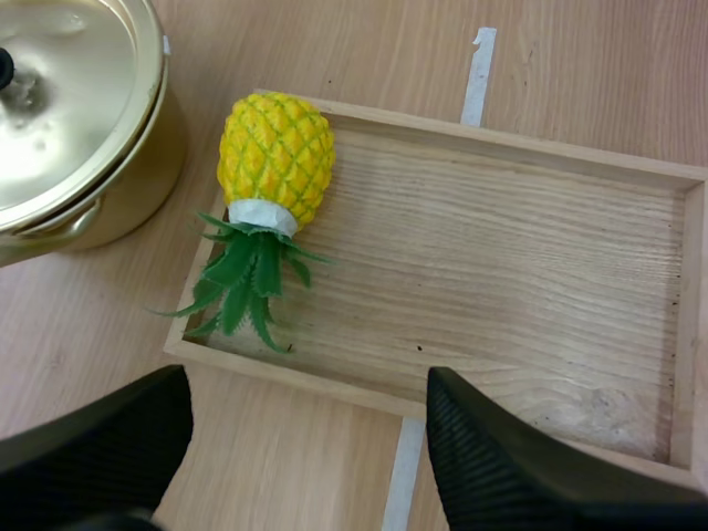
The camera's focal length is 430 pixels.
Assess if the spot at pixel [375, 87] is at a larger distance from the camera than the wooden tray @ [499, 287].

yes

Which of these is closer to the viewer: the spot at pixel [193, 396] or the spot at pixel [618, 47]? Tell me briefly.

Looks like the spot at pixel [193, 396].

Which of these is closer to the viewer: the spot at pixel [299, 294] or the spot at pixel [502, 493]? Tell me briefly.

That would be the spot at pixel [502, 493].

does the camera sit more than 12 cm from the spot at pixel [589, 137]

yes

